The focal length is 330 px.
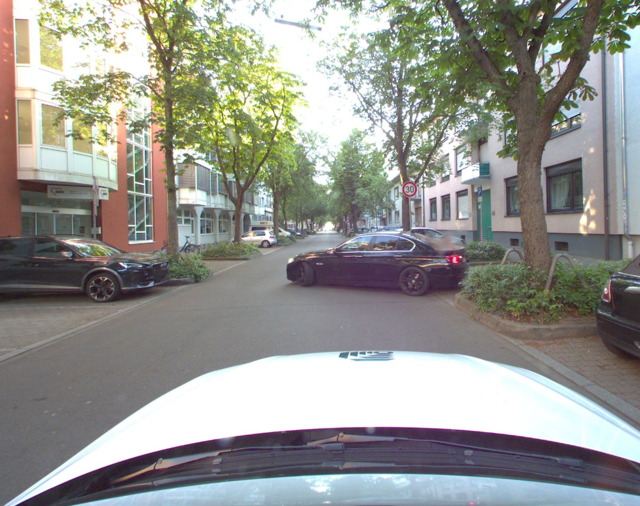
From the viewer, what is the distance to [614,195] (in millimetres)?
9245

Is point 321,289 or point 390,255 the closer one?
point 390,255

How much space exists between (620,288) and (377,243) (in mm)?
5402

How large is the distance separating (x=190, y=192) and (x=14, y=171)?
12304 millimetres

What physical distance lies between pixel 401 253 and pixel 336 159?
24.5 meters

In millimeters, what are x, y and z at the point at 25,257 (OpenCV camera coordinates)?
(-6509, 49, 8445)

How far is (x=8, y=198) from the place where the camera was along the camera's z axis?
42.1 ft

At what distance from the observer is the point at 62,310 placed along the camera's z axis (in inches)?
304

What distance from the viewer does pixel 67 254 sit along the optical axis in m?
8.41

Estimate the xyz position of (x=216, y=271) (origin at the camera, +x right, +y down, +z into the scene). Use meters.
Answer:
(-3.87, 0.64, 13.65)

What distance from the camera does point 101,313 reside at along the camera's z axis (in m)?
7.32

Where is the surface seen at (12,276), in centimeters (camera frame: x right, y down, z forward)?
(-669, 46, 838)

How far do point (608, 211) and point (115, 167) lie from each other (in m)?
20.0

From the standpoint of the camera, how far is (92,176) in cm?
1471

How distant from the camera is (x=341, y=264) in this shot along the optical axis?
27.2ft

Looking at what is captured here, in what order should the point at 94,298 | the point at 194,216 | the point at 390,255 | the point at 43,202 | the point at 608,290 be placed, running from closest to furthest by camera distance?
1. the point at 608,290
2. the point at 390,255
3. the point at 94,298
4. the point at 43,202
5. the point at 194,216

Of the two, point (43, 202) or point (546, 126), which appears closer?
point (546, 126)

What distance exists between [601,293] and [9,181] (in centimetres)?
1694

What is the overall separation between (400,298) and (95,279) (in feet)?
22.9

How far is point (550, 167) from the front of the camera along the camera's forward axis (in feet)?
40.0

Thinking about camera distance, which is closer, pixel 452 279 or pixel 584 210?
pixel 452 279

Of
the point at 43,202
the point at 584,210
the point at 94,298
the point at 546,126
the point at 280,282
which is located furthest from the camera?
the point at 43,202

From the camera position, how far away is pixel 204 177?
87.2 feet
